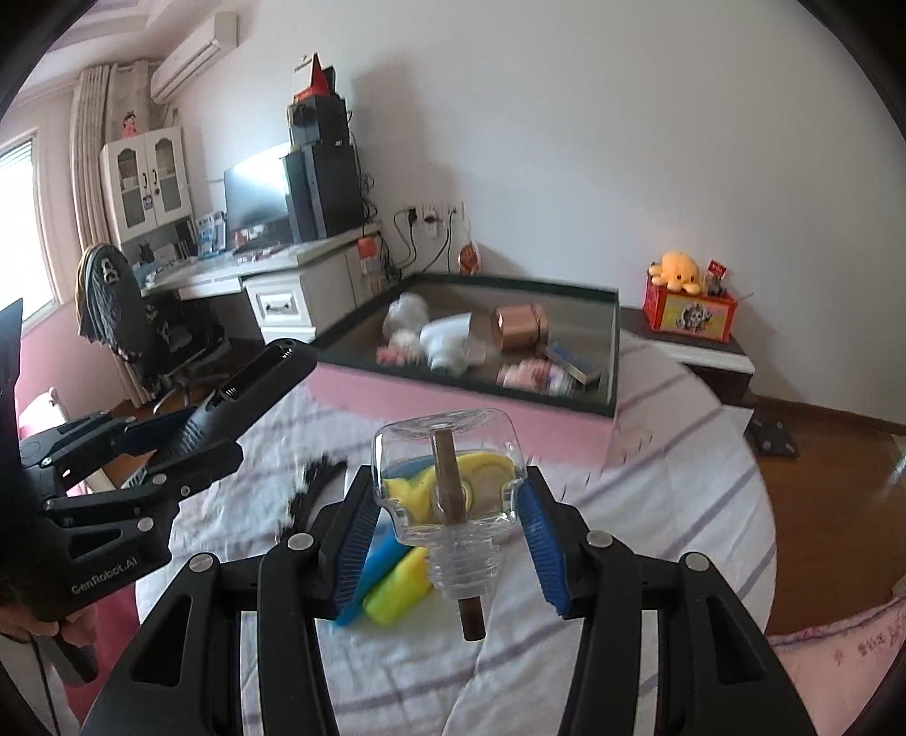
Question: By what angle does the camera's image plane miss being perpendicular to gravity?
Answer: 58 degrees

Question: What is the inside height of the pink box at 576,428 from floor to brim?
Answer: 0.05 meters

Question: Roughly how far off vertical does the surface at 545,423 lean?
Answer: 2 degrees

